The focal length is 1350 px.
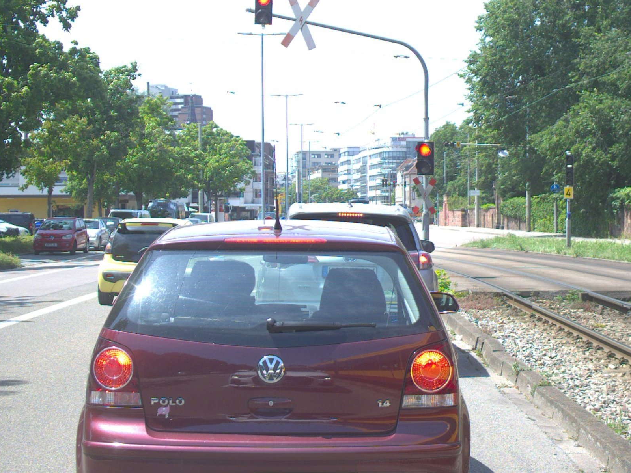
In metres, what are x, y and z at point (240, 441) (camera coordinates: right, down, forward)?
(-0.29, 0.78, 5.17)

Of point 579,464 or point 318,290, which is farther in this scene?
point 579,464

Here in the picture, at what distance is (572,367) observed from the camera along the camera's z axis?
542 inches

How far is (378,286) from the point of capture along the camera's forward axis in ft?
21.3

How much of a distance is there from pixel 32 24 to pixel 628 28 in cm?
3746

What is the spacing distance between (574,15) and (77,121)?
26.7 meters

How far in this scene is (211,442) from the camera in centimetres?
519

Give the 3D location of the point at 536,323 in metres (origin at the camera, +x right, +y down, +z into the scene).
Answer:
(3.15, 1.23, 19.27)

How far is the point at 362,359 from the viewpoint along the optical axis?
5200mm

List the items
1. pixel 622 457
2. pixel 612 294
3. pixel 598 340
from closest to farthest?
pixel 622 457 < pixel 598 340 < pixel 612 294

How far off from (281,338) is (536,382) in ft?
22.7

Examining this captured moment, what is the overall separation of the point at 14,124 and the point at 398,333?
156 feet

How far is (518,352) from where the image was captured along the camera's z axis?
582 inches

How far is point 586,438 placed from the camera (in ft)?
30.3

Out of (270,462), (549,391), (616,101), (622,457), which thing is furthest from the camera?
(616,101)

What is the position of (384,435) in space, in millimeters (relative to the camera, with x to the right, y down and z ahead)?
(266, 760, 5194)

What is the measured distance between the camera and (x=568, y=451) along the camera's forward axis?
900 centimetres

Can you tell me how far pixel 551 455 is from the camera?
28.7ft

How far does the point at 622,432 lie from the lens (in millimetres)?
9130

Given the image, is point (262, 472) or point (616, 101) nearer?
point (262, 472)

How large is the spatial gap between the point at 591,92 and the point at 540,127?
347 inches

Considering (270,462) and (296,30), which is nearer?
(270,462)

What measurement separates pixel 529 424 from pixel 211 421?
523cm
